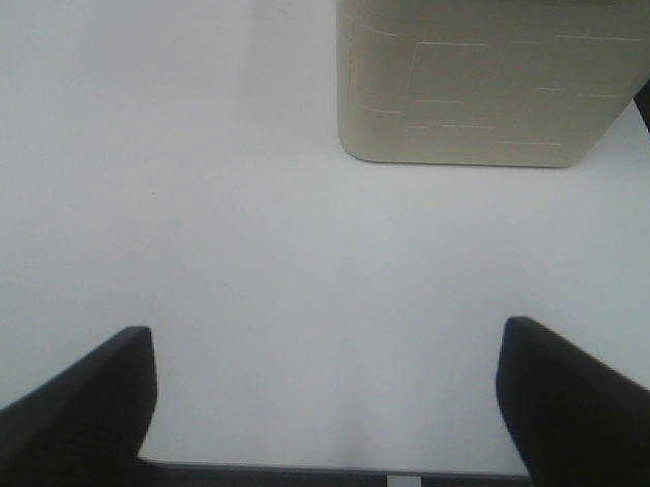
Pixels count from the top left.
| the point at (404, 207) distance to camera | 41.0cm |
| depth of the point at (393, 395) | 33.3cm |
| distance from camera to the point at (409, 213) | 40.8cm |
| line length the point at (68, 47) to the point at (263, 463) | 42.4cm |
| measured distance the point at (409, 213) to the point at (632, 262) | 16.8cm |
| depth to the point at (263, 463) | 31.0cm |
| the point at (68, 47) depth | 49.5cm |
